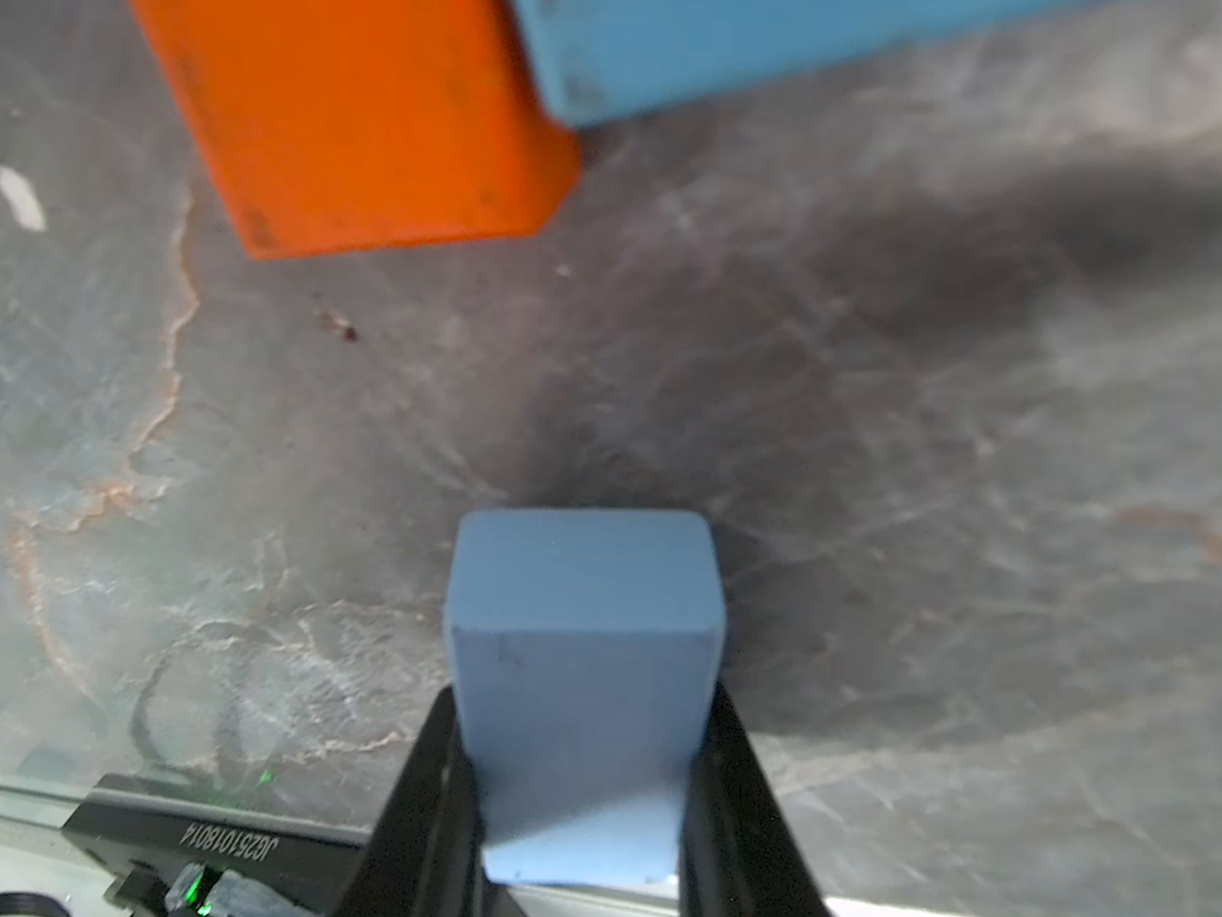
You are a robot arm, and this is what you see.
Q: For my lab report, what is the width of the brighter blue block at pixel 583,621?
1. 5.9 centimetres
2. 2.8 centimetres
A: 2. 2.8 centimetres
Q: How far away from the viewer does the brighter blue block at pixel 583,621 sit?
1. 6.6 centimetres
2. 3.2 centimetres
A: 1. 6.6 centimetres
